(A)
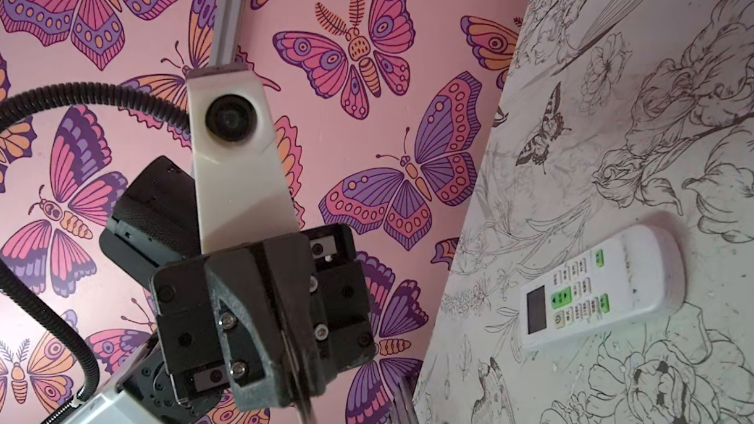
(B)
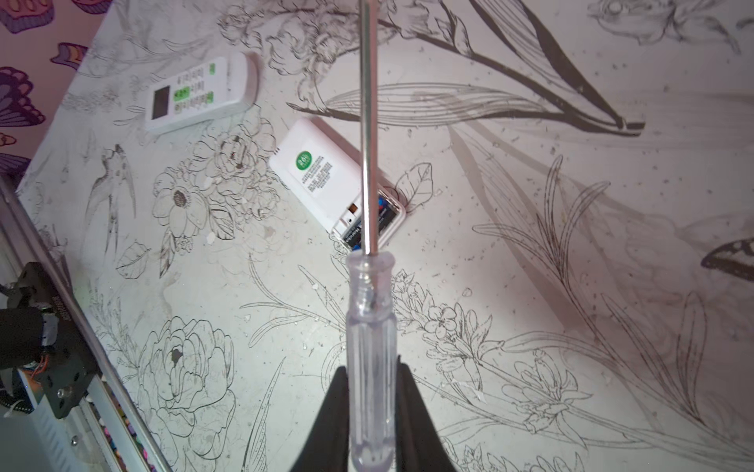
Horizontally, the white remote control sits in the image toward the left.
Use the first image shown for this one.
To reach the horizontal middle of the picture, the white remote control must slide left.
